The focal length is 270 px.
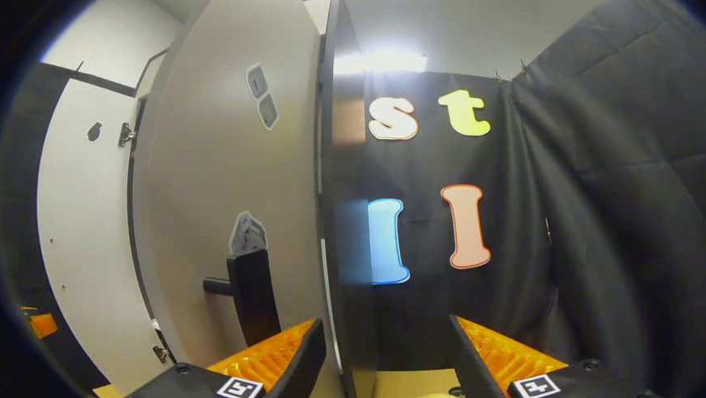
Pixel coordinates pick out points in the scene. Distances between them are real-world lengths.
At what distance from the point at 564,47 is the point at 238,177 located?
3.337 ft

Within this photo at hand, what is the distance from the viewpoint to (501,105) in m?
0.922

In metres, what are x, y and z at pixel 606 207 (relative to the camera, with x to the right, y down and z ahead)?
(0.664, 0.013, 0.437)

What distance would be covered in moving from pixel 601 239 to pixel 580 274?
13.2cm

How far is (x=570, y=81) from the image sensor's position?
52.4 cm

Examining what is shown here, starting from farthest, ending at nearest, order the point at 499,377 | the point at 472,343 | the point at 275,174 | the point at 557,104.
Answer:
the point at 557,104
the point at 275,174
the point at 472,343
the point at 499,377

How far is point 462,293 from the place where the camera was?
71.5 centimetres

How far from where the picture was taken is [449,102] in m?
0.937

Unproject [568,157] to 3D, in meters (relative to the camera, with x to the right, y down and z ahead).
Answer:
(0.676, -0.164, 0.600)

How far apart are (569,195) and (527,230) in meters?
0.211

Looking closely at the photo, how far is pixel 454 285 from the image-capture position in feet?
2.362

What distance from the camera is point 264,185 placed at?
199 millimetres

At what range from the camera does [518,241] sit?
0.747 meters

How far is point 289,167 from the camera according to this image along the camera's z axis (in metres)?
0.244

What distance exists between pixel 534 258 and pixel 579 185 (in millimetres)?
326

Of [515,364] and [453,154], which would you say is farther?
[453,154]

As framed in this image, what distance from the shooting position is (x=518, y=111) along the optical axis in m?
0.884

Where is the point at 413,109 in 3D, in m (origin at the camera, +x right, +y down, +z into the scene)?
(0.224, -0.393, 0.924)

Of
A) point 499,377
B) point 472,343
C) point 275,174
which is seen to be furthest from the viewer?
point 275,174

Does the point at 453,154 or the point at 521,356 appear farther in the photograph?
the point at 453,154

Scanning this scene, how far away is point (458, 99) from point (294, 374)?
1124mm

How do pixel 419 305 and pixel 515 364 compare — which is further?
pixel 419 305

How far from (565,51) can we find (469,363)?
1.011 metres
